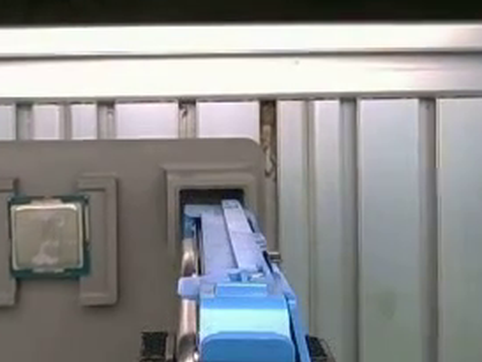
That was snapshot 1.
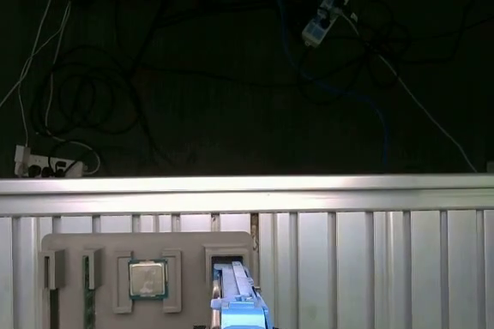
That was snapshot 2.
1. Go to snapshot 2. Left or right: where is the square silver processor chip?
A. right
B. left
B
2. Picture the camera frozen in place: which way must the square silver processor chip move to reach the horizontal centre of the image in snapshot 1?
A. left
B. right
B
